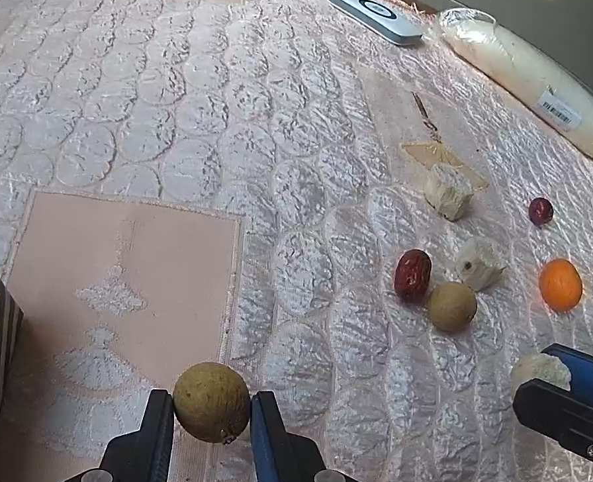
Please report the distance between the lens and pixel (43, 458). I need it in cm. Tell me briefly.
Pixel (43, 458) has a depth from the camera of 10.8 cm.
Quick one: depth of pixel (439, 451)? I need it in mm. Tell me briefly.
The distance from the camera to pixel (439, 451) is 161 mm.
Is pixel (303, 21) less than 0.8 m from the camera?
Yes.
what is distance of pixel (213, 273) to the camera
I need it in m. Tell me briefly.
Relative to the camera, pixel (213, 273) sits at a depth of 0.171 m.
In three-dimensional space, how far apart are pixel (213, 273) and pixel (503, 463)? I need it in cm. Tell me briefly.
As the crow flies, pixel (213, 273) to pixel (503, 463) is 17.5 cm.
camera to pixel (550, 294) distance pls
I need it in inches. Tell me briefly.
From the viewpoint of this photo, pixel (550, 294) is 9.3 in away.
